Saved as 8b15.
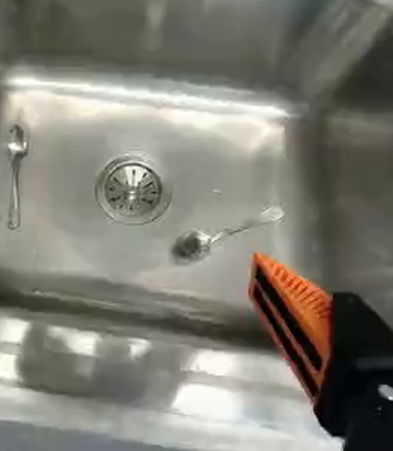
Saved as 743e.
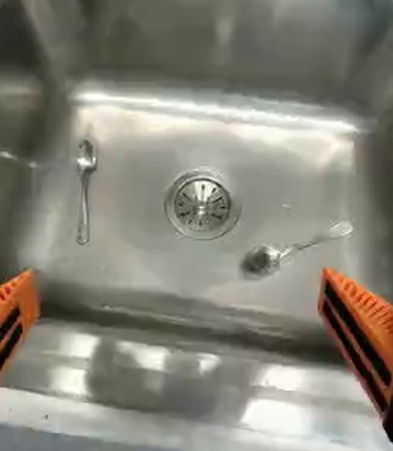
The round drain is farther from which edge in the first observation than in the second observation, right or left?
right
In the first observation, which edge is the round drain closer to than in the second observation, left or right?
left
